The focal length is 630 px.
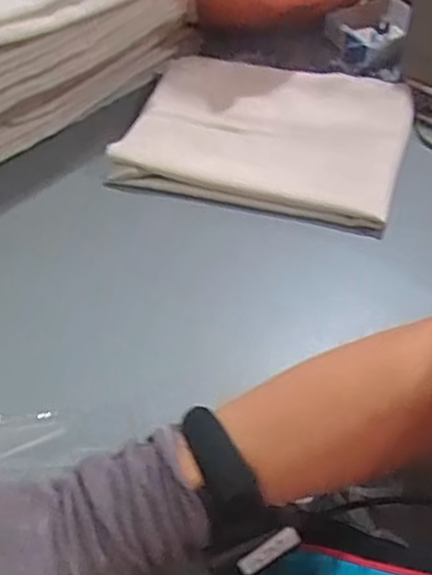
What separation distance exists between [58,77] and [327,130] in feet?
0.928

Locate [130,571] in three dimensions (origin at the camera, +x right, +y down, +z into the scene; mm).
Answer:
(-48, 159, 346)

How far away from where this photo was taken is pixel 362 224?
0.608 metres

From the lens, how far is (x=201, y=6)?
770mm

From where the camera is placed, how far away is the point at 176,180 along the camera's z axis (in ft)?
2.145

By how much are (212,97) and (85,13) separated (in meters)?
0.168

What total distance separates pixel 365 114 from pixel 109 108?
291mm

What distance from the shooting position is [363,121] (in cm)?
69.4

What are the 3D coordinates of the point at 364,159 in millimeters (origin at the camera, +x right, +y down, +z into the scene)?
(152, -131, 654)

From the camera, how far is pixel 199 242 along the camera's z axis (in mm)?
664

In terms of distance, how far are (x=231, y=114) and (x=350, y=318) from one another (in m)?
0.266

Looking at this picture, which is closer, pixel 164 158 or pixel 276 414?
pixel 276 414

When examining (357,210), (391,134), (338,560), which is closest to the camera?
(338,560)

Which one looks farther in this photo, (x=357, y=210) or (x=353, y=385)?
(x=357, y=210)

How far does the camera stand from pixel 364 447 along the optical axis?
333 millimetres

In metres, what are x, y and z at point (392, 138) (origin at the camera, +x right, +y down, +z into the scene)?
(0.189, -0.160, 0.685)

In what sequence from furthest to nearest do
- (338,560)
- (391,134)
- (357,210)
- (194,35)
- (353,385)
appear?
(194,35) → (391,134) → (357,210) → (338,560) → (353,385)

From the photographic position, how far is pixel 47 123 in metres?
0.701

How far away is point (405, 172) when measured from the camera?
2.143ft

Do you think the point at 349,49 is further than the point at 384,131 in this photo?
Yes

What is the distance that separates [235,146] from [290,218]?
0.370 ft

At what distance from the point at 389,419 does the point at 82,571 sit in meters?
0.185

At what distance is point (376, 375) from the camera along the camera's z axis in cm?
33.5
